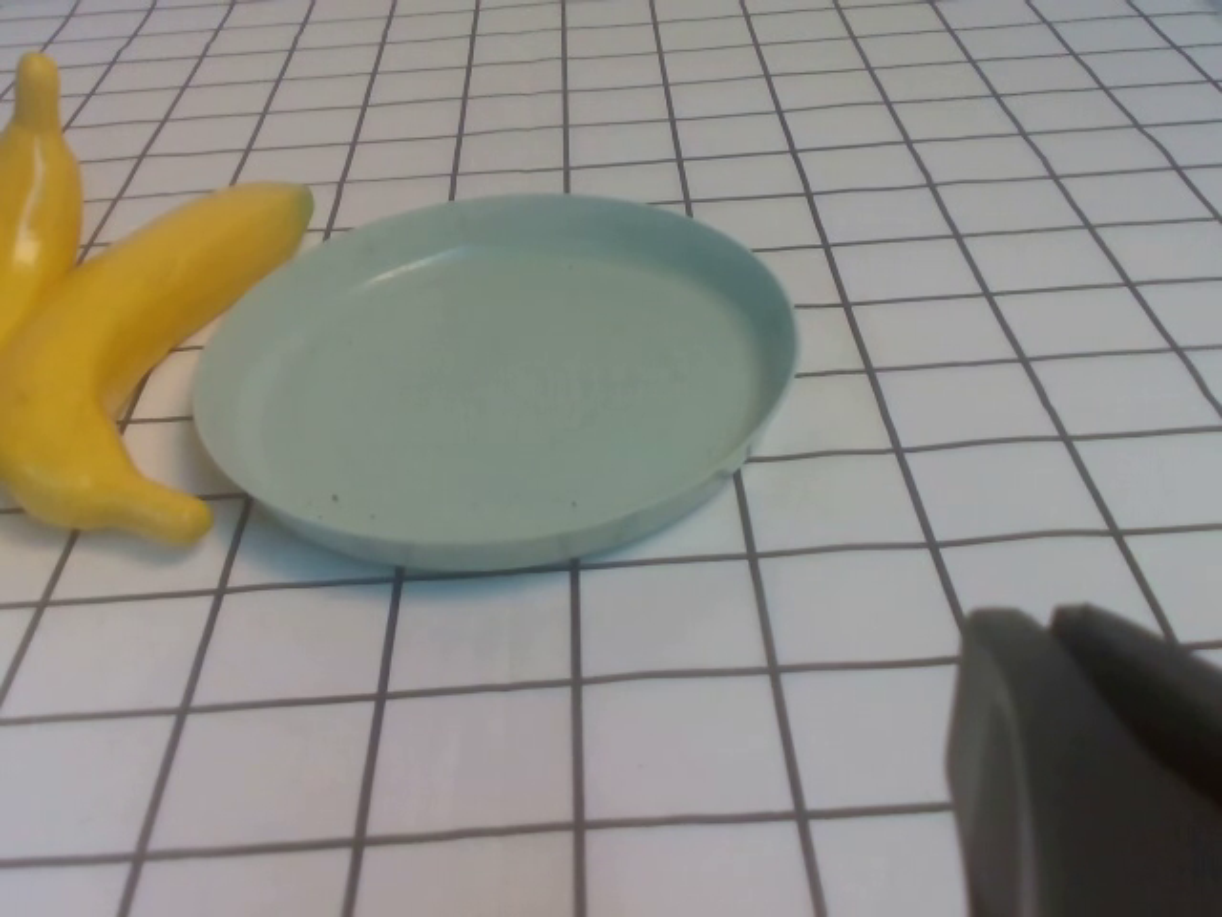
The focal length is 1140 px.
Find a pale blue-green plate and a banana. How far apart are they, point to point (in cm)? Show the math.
Pale blue-green plate: pixel (493, 383), depth ≈ 37.0 cm
Banana: pixel (163, 281), depth ≈ 37.1 cm
Gap across the image ≈ 11.1 cm
Depth gap = 37.1 − 37.0 = 0.1 cm
Distance = √(gap across the image² + depth gap²) = √(11.1² + 0.1²) = 11.1 cm
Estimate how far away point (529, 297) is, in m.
0.407
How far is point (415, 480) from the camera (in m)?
0.335
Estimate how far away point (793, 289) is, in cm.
41.3
